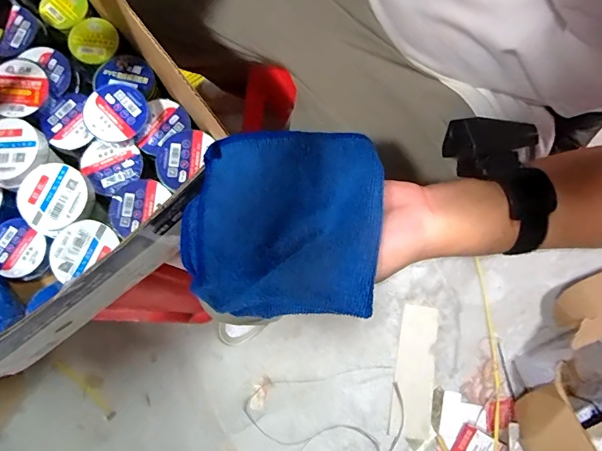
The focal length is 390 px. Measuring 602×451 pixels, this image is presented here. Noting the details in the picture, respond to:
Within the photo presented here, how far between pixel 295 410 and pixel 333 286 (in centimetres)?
73.7

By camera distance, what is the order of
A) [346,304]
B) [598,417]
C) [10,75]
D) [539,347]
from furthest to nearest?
[539,347] → [598,417] → [10,75] → [346,304]

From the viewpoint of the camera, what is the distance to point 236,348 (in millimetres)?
885

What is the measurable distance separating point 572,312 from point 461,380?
28.7 centimetres

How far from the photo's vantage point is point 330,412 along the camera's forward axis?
2.898 ft

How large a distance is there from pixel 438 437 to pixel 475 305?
32.1cm

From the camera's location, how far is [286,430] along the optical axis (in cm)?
86.2

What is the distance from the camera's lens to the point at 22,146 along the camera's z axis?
1.286ft

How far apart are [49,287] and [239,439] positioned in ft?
2.034

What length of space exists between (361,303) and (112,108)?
339mm

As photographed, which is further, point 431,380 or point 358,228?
point 431,380

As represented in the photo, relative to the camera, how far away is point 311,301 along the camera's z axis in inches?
9.68

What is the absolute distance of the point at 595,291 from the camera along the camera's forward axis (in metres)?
0.889

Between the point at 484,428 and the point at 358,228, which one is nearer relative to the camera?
the point at 358,228

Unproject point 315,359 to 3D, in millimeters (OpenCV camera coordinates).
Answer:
(33, 313, 899)

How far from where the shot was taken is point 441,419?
90.0cm

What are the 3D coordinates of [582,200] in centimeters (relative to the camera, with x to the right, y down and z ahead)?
(20.7, -1.9, 29.2)

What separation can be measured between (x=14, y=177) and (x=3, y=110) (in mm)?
75

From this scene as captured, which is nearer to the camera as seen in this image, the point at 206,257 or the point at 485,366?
the point at 206,257

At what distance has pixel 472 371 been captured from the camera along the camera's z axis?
36.76 inches

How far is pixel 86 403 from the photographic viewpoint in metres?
0.853

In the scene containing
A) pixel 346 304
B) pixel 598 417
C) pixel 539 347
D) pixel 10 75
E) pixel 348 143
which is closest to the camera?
pixel 346 304

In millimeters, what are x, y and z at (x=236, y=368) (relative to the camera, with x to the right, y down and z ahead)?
(-146, 327, 875)
